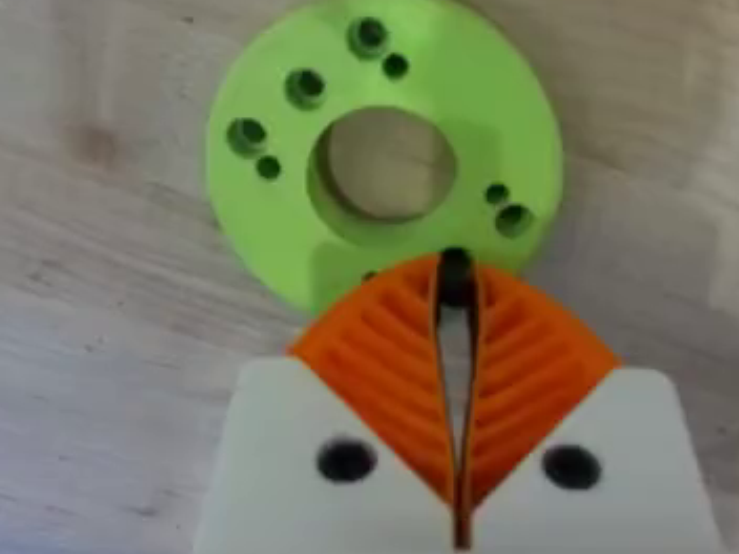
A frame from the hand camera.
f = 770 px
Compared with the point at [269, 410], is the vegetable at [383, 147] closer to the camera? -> No
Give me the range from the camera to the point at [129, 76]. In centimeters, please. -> 20.9 centimeters.
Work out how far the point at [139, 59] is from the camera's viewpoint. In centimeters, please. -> Maybe 20.7 centimeters.
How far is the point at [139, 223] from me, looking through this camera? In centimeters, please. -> Its depth is about 22.8 centimeters.
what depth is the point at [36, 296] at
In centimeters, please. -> About 24.1 centimeters from the camera.
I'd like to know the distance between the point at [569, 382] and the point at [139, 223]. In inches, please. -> ~5.3 inches
